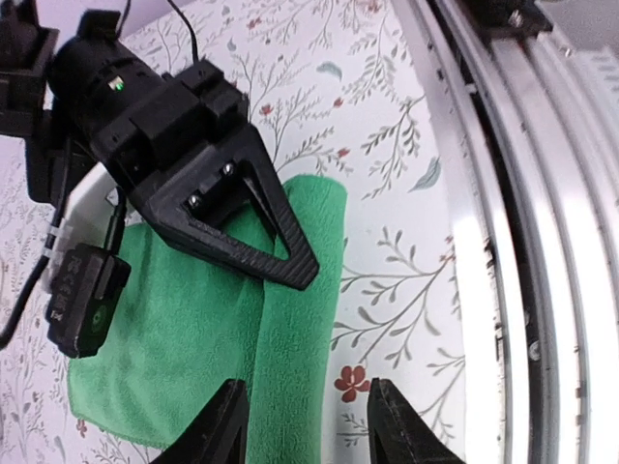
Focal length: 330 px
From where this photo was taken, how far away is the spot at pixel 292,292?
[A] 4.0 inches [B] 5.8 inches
B
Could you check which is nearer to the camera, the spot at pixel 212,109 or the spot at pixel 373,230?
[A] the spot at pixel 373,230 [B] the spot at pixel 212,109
B
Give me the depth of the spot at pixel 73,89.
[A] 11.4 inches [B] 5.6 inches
B
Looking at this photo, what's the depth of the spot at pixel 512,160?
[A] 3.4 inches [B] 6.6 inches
B
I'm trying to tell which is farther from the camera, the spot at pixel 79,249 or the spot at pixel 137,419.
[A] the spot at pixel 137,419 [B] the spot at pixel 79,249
A
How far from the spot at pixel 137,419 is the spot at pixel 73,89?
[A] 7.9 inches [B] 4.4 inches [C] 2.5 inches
A
